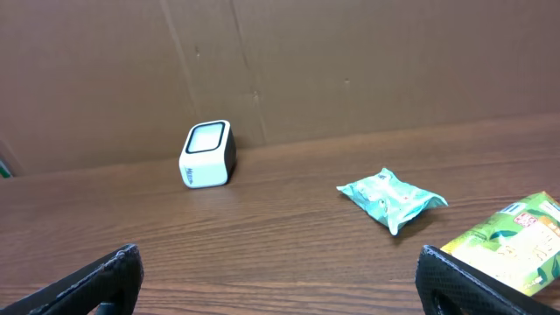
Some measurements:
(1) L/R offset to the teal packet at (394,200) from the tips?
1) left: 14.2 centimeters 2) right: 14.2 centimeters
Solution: 2)
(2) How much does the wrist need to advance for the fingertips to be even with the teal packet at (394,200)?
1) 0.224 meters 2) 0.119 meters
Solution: 1)
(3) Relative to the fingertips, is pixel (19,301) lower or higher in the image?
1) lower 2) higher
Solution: 1)
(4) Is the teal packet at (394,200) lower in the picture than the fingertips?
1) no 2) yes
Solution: 1)
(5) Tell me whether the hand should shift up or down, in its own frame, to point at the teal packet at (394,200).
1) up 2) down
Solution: 2)
